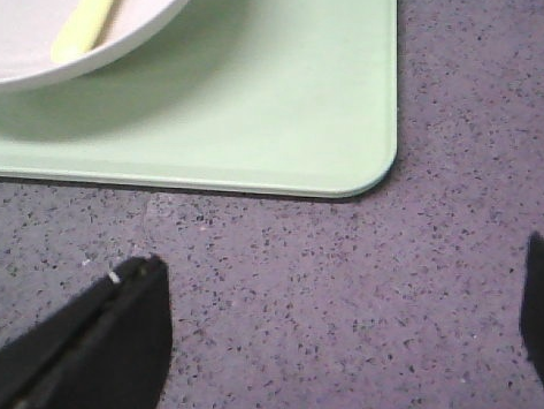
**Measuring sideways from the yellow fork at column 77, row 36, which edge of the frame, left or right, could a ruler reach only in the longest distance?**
Right

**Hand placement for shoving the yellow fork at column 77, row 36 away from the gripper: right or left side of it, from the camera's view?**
Right

